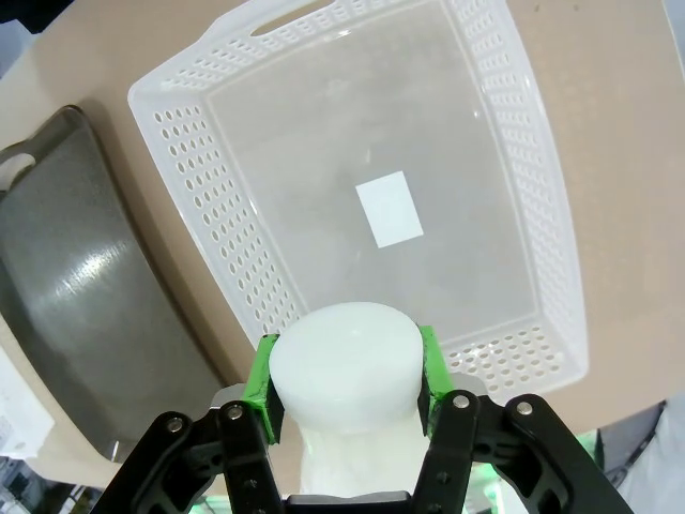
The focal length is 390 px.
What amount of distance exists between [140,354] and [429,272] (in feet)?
0.970

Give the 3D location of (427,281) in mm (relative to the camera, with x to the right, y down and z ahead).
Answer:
(66, 11, 298)

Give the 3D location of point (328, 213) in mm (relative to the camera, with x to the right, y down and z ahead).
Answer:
(-11, -39, 284)

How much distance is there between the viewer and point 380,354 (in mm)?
123

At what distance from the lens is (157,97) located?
20.5 centimetres

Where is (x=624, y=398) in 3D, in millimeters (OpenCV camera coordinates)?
(305, 144, 326)

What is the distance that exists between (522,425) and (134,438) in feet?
1.648

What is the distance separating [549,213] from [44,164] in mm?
423

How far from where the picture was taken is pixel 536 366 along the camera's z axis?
260mm

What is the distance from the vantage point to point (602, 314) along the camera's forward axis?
0.962 feet

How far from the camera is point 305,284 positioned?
30.9cm

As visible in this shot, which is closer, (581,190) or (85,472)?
(581,190)

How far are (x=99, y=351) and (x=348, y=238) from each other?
0.308m

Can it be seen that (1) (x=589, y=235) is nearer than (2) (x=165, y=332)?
Yes

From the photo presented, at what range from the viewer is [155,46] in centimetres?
24.3

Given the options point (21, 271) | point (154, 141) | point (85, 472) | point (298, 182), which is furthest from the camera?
point (85, 472)

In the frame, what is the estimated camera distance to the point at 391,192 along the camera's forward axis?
0.273 m

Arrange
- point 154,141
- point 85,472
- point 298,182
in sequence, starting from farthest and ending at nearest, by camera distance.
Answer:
point 85,472 > point 298,182 > point 154,141

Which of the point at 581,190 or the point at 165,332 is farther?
the point at 165,332

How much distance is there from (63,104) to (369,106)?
27.4 cm

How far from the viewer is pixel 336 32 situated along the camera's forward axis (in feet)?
0.761

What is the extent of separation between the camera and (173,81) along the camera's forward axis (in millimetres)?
201

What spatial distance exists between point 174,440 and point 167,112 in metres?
0.201
